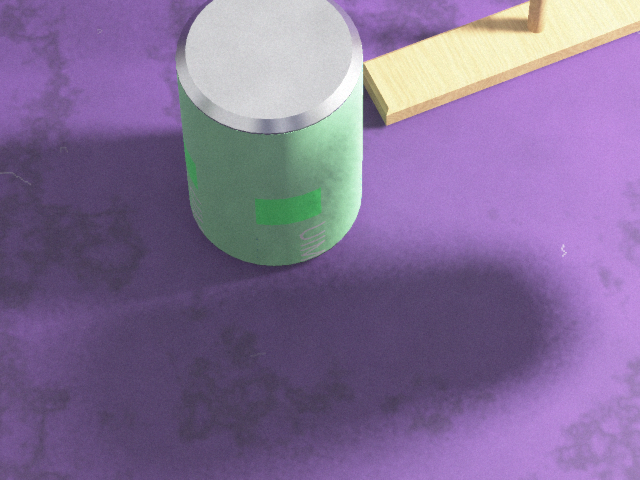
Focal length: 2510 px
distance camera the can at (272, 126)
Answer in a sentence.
That's 0.973 metres.

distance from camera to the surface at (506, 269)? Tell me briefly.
Roughly 1.063 metres.

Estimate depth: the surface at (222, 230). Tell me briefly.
Looks like 1.049 metres.

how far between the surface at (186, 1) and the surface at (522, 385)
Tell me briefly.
0.244 metres

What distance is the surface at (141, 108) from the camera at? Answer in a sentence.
Its depth is about 1.108 metres.

